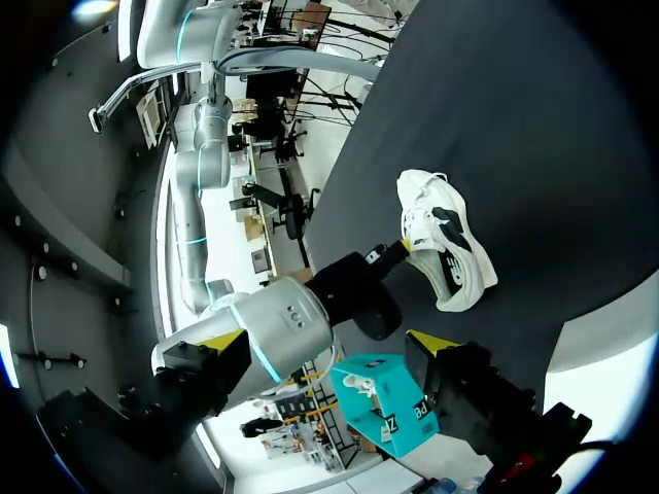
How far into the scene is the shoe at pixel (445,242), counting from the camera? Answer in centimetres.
30.6 centimetres
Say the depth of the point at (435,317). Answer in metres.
0.444 metres
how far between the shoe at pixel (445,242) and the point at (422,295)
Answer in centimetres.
21.2 centimetres
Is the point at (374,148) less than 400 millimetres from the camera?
no
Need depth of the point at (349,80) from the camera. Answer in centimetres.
170.1 centimetres
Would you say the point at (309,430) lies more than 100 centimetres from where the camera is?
yes
